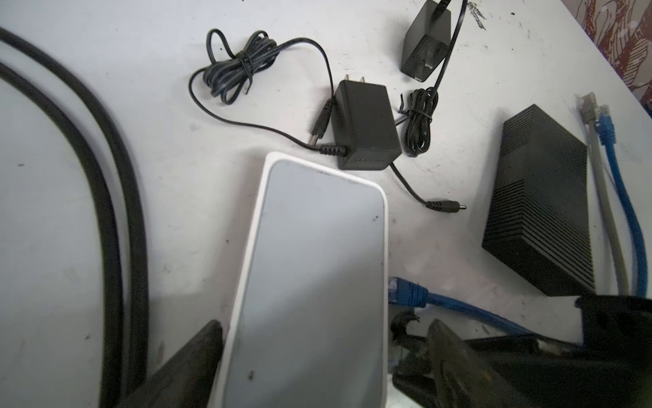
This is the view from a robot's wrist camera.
> If someone said the camera shows the blue plug on the gripper's left, would you agree or disagree?
disagree
> Which direction in the picture, left or right, would the blue plug travel if it were pushed directly toward the gripper?
left
